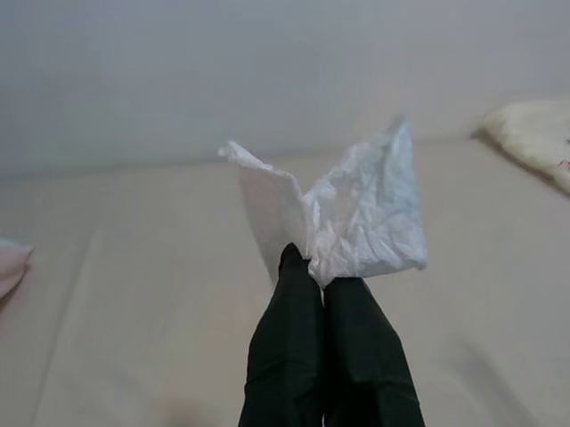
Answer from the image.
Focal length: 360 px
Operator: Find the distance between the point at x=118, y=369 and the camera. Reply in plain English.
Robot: Its depth is about 0.437 metres.
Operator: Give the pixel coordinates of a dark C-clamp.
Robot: I can't see the dark C-clamp here.
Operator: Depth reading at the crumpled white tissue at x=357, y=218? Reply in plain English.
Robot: I'd say 0.085 metres.
